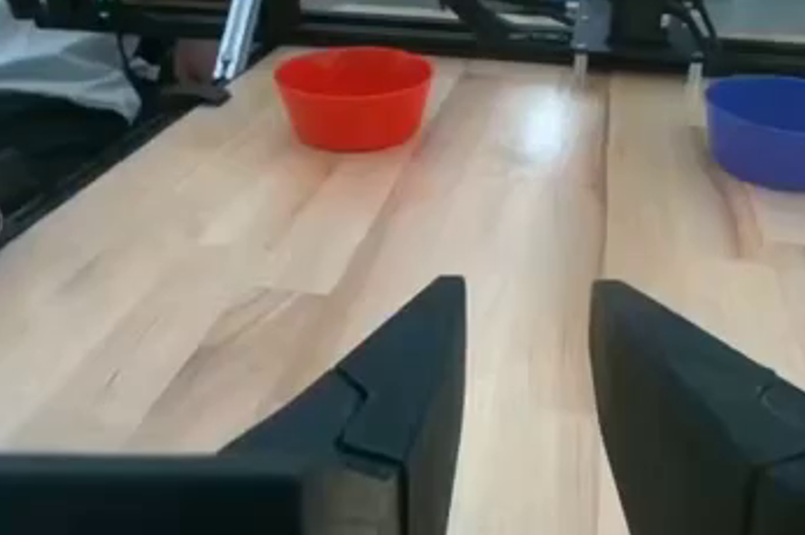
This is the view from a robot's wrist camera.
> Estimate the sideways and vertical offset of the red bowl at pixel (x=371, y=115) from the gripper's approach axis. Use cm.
8 cm left and 9 cm down
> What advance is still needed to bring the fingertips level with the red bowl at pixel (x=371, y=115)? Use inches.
Roughly 16 in
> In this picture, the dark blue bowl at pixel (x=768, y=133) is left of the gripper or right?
Right
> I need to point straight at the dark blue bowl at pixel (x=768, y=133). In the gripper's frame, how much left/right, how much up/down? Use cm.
18 cm right and 9 cm down
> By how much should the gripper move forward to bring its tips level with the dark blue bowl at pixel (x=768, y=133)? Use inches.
Roughly 14 in
